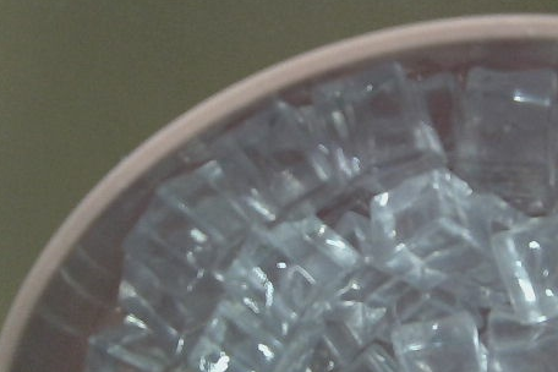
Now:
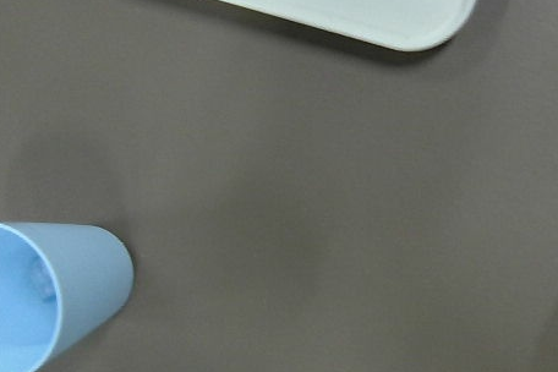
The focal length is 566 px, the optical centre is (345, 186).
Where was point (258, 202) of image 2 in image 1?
out of view
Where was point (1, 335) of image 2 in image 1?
out of view
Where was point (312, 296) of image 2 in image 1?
out of view
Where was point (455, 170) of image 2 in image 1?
out of view
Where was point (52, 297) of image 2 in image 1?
out of view
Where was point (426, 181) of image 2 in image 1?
out of view
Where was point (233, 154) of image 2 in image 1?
out of view
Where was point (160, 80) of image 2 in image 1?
out of view
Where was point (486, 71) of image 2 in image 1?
out of view
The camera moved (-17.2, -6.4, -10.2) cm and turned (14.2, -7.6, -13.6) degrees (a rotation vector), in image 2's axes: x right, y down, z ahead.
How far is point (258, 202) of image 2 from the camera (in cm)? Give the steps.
Match in image 1: out of view, so can't triangulate
Estimated depth ≈ 32.6 cm
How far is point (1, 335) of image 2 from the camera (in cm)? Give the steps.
Match in image 1: out of view, so can't triangulate
Estimated depth ≈ 29.7 cm
